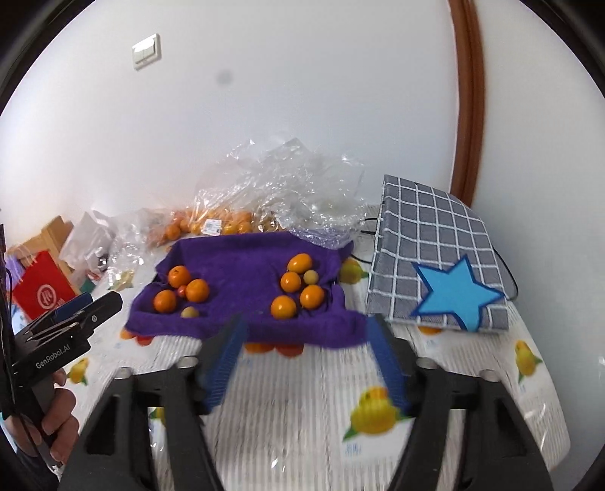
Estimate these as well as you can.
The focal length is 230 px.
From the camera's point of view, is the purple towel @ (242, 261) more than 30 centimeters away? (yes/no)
yes

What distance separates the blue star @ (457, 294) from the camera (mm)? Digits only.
298

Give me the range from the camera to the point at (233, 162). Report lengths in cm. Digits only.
47.8

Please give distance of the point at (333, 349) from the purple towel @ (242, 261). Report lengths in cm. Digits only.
24.5

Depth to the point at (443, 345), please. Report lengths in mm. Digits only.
261

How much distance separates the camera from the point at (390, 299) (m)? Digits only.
0.310

